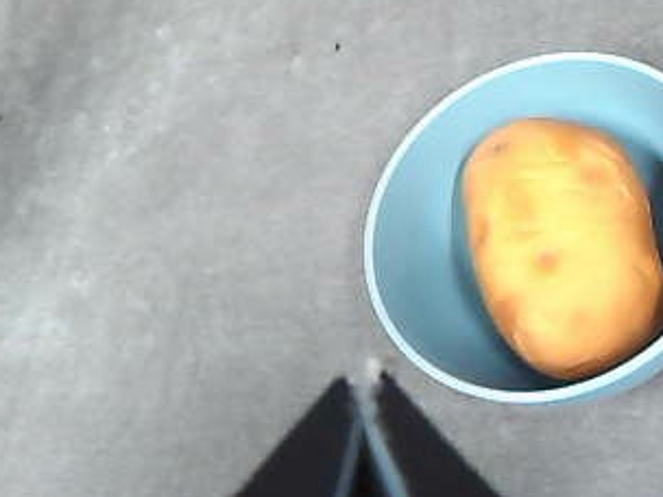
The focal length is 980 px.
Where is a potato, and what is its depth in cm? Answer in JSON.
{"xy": [563, 249], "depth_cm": 29.6}
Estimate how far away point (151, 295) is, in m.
0.441
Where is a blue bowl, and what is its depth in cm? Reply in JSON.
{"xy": [417, 262], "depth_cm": 34.3}
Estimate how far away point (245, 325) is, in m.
0.410
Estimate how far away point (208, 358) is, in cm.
41.1
